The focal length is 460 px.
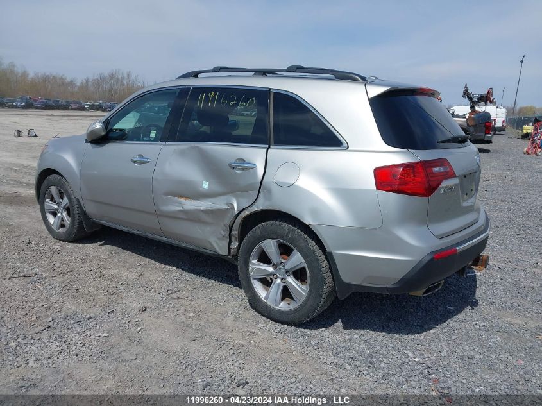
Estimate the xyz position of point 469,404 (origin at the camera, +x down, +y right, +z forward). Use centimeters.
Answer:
(119, 117, 273)

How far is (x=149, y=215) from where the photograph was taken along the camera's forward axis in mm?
4312

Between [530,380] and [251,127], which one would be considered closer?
[530,380]

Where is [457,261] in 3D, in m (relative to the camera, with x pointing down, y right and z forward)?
(0.42, 1.33, 3.29)

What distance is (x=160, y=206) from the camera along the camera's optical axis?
13.7ft

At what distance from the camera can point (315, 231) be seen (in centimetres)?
325

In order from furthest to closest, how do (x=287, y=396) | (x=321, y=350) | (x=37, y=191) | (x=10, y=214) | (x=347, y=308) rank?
1. (x=10, y=214)
2. (x=37, y=191)
3. (x=347, y=308)
4. (x=321, y=350)
5. (x=287, y=396)

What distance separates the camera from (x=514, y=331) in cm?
361

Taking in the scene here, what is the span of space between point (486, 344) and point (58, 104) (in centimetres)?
6720

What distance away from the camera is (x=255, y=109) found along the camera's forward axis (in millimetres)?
3770

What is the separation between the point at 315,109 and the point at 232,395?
2048 mm

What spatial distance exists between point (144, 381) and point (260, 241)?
4.23 ft

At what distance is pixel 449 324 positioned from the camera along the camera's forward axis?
370 cm

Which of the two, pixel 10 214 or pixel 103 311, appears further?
pixel 10 214

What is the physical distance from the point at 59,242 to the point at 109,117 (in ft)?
5.36

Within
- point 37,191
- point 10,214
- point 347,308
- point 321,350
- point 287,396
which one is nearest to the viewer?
point 287,396

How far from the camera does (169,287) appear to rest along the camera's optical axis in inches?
168

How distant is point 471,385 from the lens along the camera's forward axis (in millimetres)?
2916

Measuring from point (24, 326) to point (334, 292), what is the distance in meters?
2.34

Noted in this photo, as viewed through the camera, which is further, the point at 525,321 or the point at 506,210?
the point at 506,210

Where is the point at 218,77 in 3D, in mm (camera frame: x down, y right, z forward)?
(-1139, -477, 4180)

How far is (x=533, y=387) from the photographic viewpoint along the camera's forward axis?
290 cm

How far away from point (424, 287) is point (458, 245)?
1.42 feet
